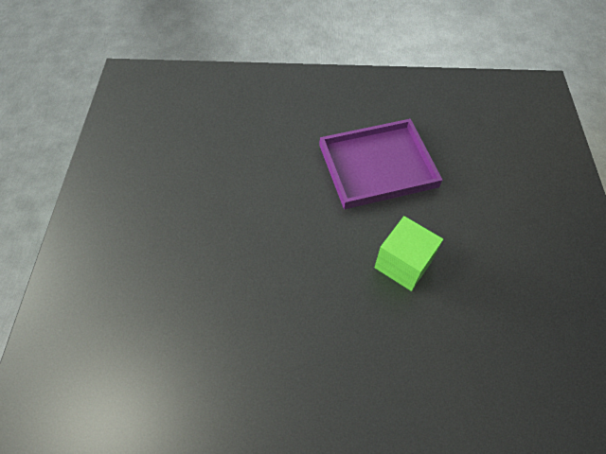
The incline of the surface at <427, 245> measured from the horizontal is 0°.
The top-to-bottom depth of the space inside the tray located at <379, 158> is 0.9cm.
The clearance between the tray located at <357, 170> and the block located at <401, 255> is 4.5cm.
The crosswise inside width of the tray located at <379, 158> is 7.9cm.
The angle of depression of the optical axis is 59°.
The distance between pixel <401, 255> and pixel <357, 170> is 12.8cm.
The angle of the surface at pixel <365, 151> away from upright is 90°.
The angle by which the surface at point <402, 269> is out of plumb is 0°.
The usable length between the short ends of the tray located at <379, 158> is 9.6cm.
